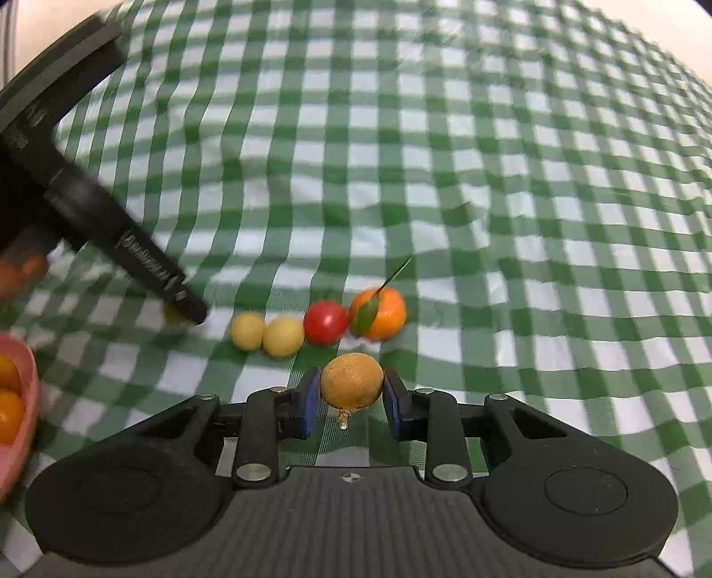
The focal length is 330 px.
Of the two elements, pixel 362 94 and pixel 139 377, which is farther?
pixel 362 94

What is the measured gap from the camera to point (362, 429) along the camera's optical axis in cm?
16.5

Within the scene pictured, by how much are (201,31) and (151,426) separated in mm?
530

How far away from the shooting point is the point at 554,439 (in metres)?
0.061

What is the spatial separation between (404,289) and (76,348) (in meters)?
0.294

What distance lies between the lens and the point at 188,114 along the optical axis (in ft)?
1.129

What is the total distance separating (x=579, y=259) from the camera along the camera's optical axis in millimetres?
271

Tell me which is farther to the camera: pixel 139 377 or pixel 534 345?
pixel 534 345

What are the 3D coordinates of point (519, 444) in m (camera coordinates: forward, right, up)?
(0.062, 0.037, -0.033)

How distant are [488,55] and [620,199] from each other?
0.265 m

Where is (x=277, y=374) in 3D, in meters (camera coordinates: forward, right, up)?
(0.208, -0.049, -0.050)

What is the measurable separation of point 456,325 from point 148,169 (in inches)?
16.18

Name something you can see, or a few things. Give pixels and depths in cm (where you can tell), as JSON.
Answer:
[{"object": "pink bowl", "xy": [27, 400]}, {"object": "brown longan", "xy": [352, 381], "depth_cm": 13.2}]

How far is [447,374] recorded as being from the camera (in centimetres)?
21.1

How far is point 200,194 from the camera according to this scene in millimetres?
349

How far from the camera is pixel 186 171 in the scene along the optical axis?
34.9 cm

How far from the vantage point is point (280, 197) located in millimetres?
332
